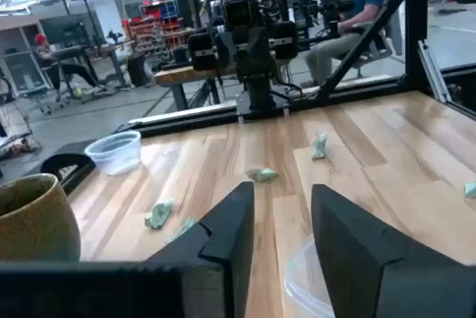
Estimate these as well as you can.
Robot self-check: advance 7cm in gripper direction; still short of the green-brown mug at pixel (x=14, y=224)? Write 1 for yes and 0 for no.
1

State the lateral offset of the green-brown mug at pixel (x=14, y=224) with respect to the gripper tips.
23.7cm to the left

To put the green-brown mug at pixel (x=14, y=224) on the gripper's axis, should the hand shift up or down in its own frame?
down

